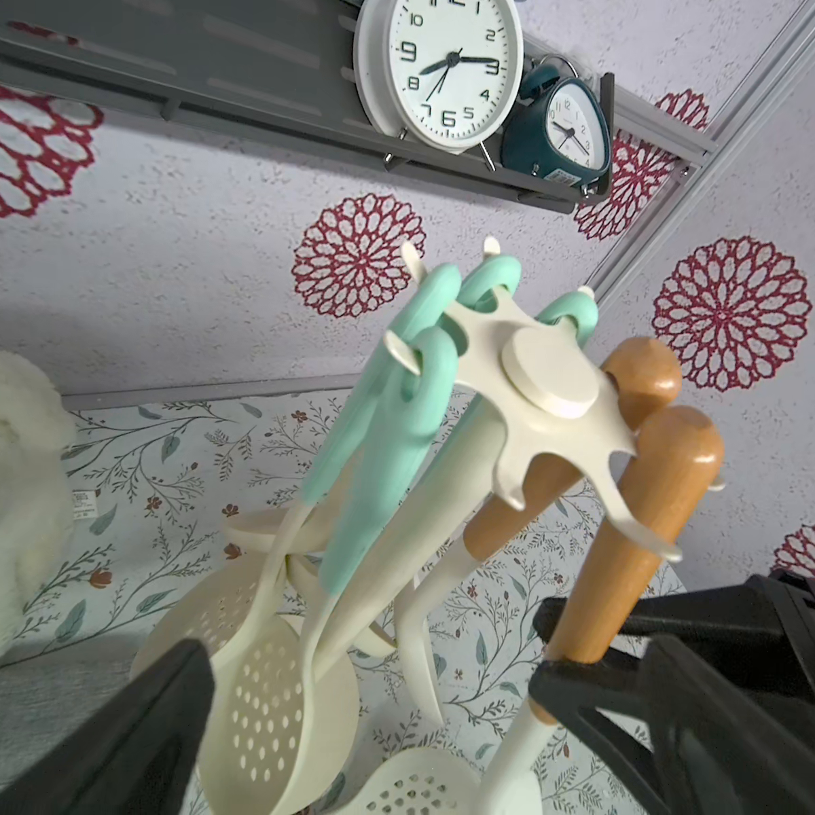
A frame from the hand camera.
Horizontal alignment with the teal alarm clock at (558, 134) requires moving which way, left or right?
I'm going with right.
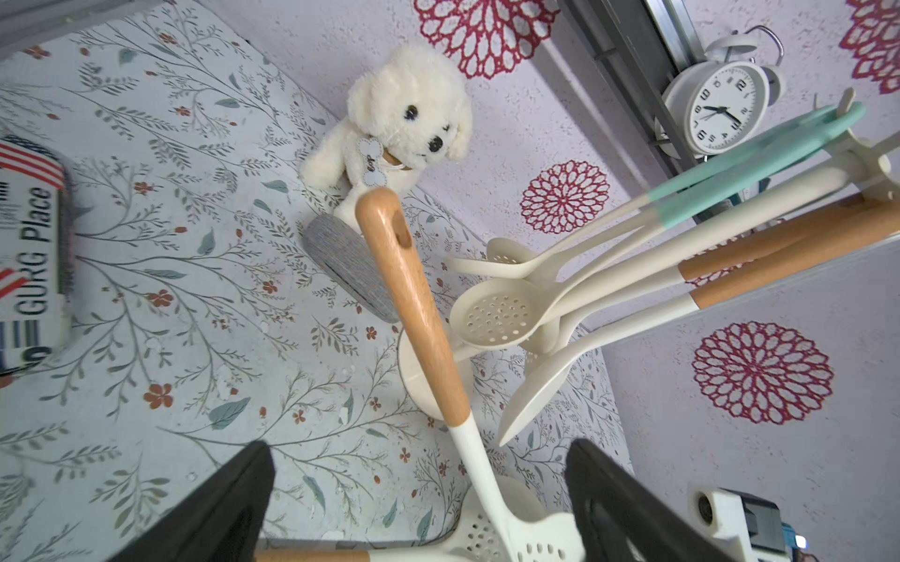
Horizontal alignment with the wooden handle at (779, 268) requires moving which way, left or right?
I'm going with right.
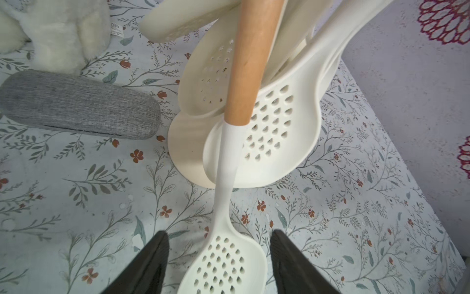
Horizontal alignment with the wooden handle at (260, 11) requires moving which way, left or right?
I'm going with right.
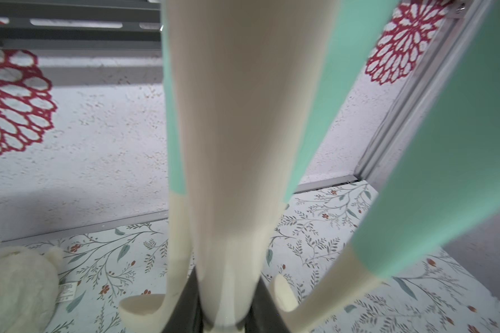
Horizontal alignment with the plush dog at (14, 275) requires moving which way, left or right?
I'm going with left.
